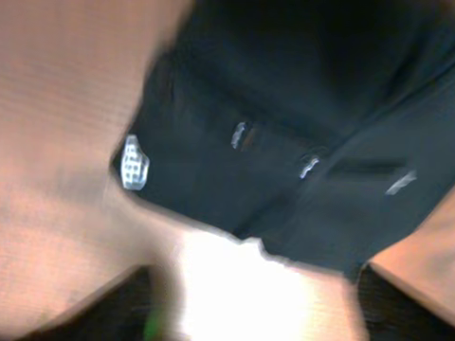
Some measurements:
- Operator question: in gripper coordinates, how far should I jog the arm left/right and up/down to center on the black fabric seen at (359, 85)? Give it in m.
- The gripper should go 0.07 m right and 0.03 m up.
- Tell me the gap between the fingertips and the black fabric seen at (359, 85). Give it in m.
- Estimated at 0.15 m.
